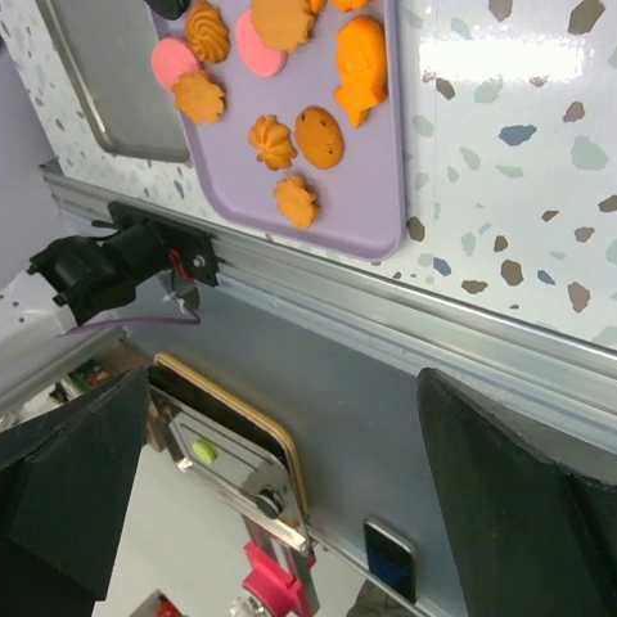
[request] Tell me which way, left or right, the TCP should go for the orange flower cookie located at column 206, row 31.
[reply] Left
[request] Tell me which way, left or right, the TCP should go for the pink cookie located at column 175, row 61.
[reply] Left
[request] Tell me which way, left or right, the TCP should go for the round chip cookie located at column 318, row 134.
[reply] Right
[request] Give the along-axis distance from the fingertip plane to the round chip cookie located at column 318, row 134. Answer in centimetres. Roughly is fine.
[reply] About 24 cm
